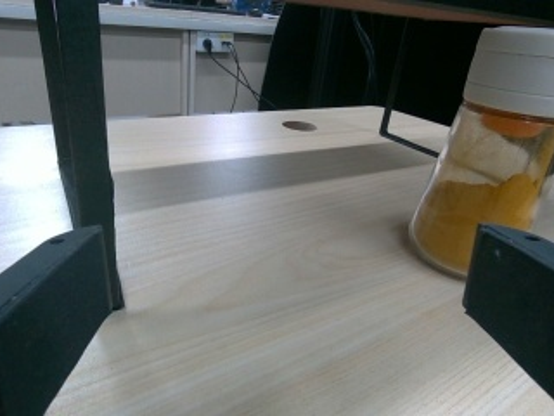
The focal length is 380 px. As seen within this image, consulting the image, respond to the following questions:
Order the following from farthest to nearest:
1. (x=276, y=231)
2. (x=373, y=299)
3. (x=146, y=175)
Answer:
(x=146, y=175) → (x=276, y=231) → (x=373, y=299)

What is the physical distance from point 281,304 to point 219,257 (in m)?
0.043

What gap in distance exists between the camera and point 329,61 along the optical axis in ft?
4.392

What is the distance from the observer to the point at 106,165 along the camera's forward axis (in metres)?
0.125

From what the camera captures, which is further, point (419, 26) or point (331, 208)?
point (419, 26)

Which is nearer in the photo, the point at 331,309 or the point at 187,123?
the point at 331,309

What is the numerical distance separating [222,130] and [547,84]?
283 millimetres

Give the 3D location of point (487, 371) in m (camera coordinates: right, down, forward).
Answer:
(0.078, 0.061, 0.144)

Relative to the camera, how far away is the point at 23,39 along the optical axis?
1105 millimetres

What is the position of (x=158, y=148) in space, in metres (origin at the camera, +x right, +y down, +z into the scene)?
(-0.102, -0.051, 0.317)

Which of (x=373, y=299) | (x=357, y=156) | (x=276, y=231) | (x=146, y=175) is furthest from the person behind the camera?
(x=357, y=156)

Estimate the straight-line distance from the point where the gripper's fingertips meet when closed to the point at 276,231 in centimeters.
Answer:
10.4

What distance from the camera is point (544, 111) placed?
15.7 cm

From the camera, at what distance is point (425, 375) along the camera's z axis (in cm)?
13.8

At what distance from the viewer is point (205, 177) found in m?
0.274

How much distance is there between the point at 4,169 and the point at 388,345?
269 millimetres

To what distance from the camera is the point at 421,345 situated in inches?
5.97

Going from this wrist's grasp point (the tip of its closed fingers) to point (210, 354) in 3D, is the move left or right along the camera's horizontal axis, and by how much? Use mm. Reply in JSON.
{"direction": "left", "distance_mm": 27}

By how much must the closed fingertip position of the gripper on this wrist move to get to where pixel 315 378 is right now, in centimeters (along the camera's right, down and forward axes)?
(1.0, 5.2, 1.8)

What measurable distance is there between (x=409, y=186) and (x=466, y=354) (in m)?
0.173

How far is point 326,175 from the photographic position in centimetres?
30.3

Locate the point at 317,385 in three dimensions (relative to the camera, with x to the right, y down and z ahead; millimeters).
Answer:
(14, 61, 129)

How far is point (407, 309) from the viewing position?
0.559ft

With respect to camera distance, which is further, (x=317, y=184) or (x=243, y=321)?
(x=317, y=184)

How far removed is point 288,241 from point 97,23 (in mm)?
138

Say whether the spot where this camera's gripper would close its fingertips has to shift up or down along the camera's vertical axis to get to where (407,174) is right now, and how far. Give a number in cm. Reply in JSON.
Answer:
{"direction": "up", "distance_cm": 3.7}
